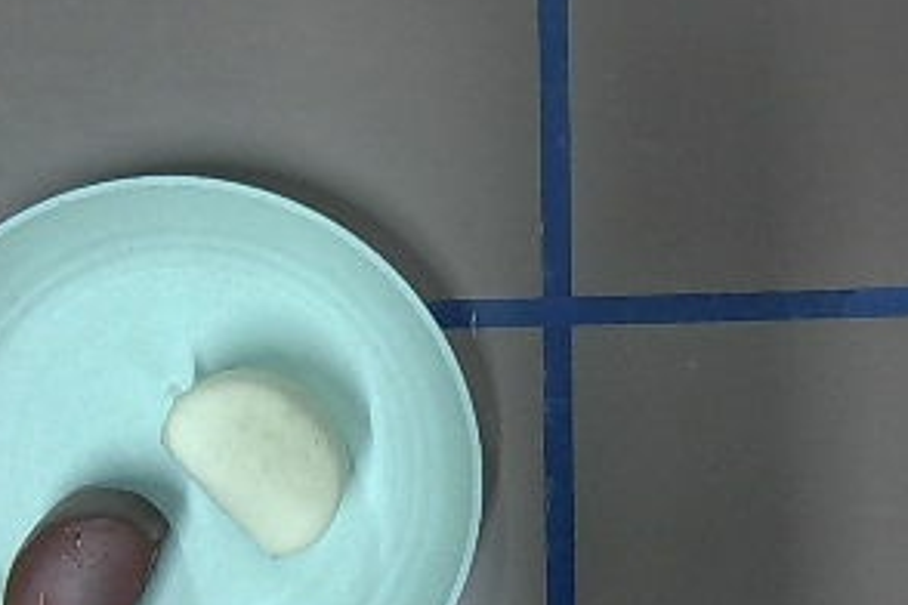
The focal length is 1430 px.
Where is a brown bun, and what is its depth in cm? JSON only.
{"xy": [81, 597], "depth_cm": 44.9}
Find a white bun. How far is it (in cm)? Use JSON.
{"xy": [257, 458], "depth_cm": 44.7}
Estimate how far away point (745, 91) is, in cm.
48.3
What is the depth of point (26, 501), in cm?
48.6
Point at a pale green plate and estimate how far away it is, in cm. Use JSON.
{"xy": [47, 393], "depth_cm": 48.3}
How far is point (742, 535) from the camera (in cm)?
49.9
